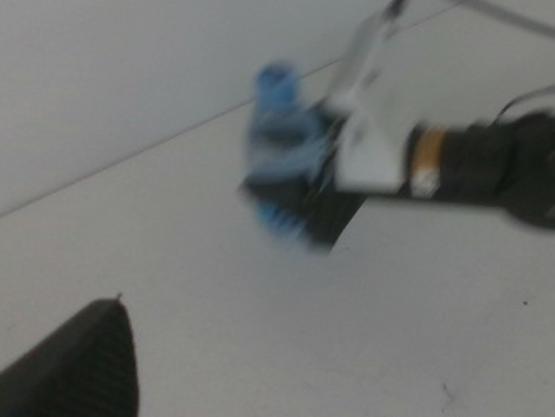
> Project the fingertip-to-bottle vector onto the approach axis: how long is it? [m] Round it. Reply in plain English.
Around 0.41 m to go.
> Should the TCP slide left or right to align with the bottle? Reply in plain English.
Hmm, left.
